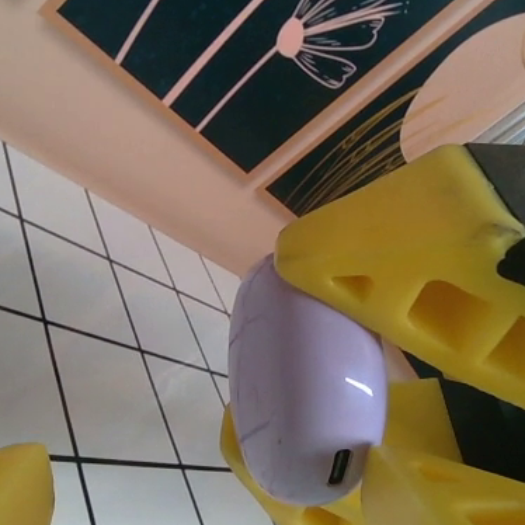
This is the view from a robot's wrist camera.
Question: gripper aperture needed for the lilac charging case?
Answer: 29 mm

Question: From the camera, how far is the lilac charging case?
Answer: 89 mm

